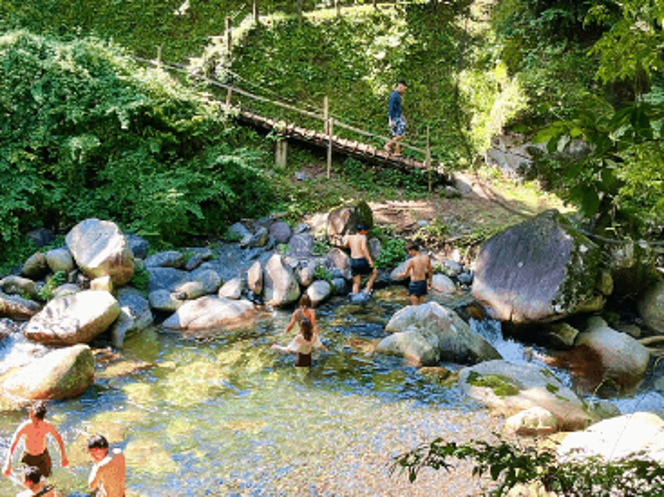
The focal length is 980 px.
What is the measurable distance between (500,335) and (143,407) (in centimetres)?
494

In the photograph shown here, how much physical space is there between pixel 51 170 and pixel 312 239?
412cm

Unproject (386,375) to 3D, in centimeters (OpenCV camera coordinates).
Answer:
(65, 149, 1178)

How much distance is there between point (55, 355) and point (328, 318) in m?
3.79

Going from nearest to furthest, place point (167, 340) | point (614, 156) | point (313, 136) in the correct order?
1. point (614, 156)
2. point (167, 340)
3. point (313, 136)

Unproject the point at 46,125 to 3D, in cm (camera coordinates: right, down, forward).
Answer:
(-442, -192, 1542)

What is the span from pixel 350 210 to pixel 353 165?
9.02 ft

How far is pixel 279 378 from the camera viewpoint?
11695 mm

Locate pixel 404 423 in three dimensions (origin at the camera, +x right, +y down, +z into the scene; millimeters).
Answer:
(772, 1838, 10535)

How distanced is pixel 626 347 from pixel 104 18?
42.0ft

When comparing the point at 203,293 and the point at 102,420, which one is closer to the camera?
the point at 102,420

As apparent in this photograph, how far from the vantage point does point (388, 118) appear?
19739mm

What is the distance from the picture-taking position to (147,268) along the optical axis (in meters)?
14.3

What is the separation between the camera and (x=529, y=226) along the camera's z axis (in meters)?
13.9

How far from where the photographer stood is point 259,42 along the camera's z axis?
67.0 ft

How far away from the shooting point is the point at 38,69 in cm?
1568

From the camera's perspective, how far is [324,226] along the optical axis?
15.5 meters

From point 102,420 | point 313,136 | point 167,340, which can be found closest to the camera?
point 102,420

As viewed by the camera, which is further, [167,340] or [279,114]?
[279,114]

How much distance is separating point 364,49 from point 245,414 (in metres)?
11.8

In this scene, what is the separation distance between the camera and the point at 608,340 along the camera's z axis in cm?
1254

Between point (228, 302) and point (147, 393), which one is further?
point (228, 302)

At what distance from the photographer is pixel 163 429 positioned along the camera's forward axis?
1044cm
